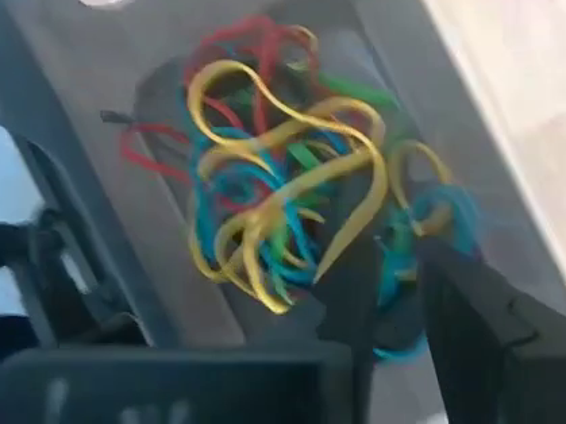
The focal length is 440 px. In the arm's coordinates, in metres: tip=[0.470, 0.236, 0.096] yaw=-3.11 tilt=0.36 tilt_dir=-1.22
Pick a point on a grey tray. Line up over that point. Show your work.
Grey tray: at (61, 60)
Spot straight below the gripper: (396, 220)
Gap right in the picture ≈ -0.159 m
Gap up in the picture ≈ 0.075 m
Picture right, in the arm's axes = (cos(yaw), sin(yaw)) = (cos(-3.11), sin(-3.11)) = (-1.000, -0.032)
Picture up, in the arm's axes = (-sin(yaw), cos(yaw)) = (0.032, -1.000)
Move = gap right × picture right + gap up × picture up = -0.159 × (-1.000, -0.032) + 0.075 × (0.032, -1.000) = (0.161, -0.070) m
Goal = tip + move = (0.470, 0.236) + (0.161, -0.070) = (0.631, 0.166) m
Length of the move = √(0.161² + (-0.070)²) = 0.176 m
Lined up to begin with (within 0.02 m)? 0.176 ≥ 0.02, so no
